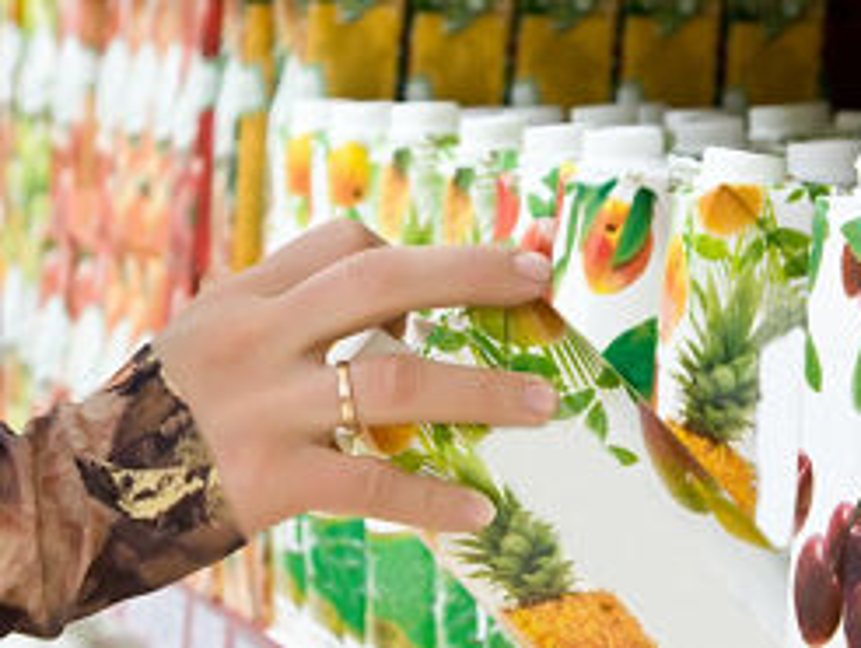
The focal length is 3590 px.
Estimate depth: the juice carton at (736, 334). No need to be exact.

156 cm.

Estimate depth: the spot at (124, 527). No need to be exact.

160 cm.

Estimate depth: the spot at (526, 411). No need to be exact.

151 cm.

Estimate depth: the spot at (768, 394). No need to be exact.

154 cm.

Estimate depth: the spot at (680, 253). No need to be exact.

157 cm.

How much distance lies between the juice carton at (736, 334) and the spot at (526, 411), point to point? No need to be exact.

11 cm.

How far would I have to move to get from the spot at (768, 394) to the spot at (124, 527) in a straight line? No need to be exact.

29 cm.

